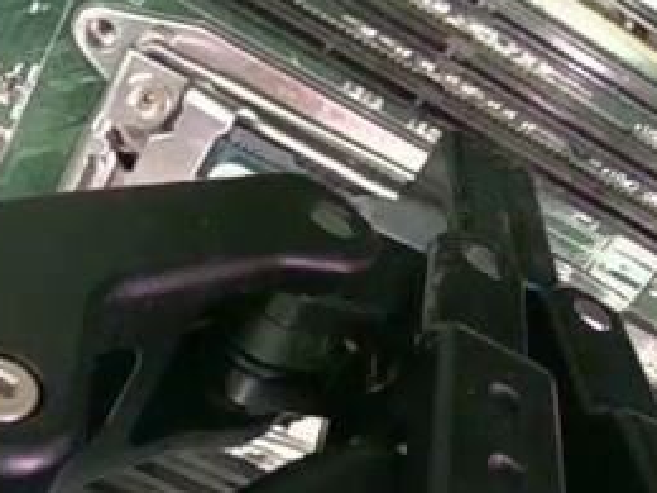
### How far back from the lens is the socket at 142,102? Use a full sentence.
From the lens, the socket at 142,102 is about 18.2 cm away.

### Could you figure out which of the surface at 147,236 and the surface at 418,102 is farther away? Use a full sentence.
Depth comparison of the surface at 147,236 and the surface at 418,102: the farther is the surface at 418,102.

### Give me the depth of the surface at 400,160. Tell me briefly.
The depth at the surface at 400,160 is 18.6 cm.

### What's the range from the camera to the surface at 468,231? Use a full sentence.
The surface at 468,231 appears at a camera distance of 12.7 cm.

